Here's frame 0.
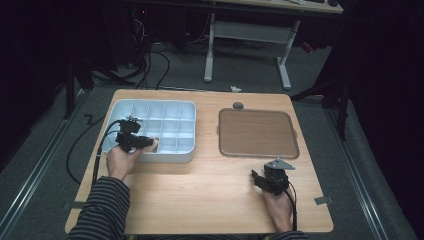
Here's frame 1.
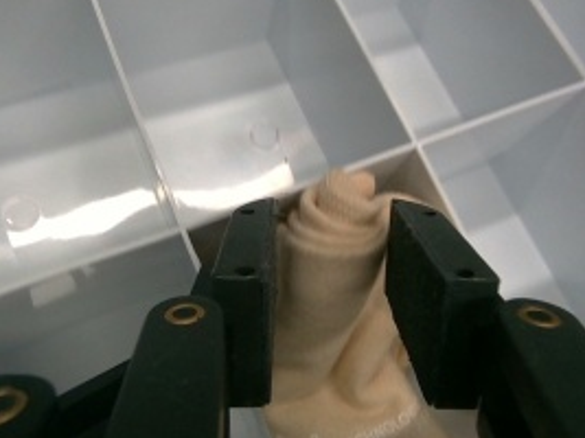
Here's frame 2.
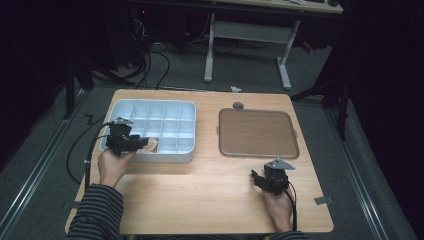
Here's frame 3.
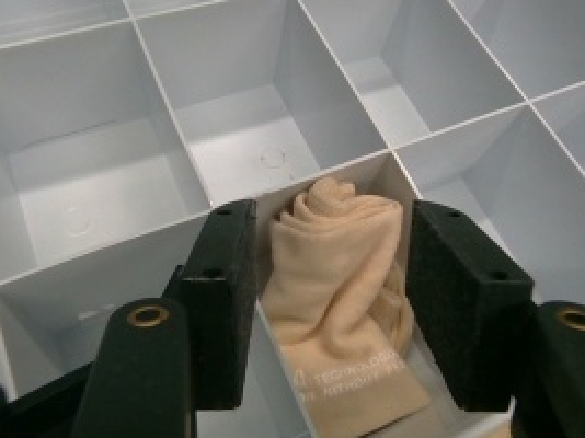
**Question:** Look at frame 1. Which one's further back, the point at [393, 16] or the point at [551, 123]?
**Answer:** the point at [393, 16]

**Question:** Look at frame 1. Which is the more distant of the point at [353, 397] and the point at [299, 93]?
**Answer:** the point at [299, 93]

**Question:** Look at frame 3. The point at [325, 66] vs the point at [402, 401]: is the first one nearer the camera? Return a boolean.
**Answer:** false

